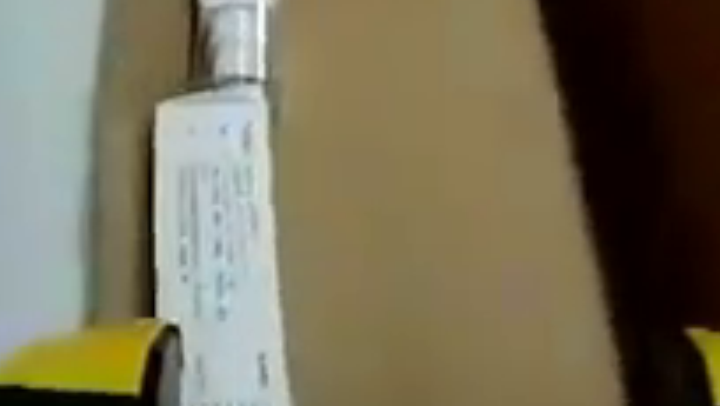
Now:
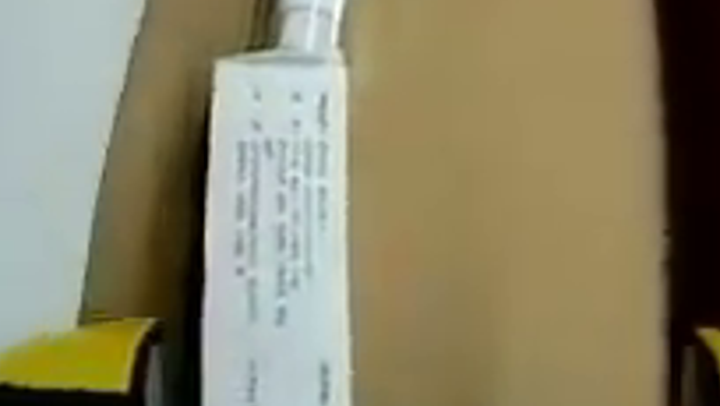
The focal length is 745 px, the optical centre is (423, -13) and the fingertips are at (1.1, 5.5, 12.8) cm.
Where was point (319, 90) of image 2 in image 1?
[244, 120]
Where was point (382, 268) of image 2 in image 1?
[315, 263]
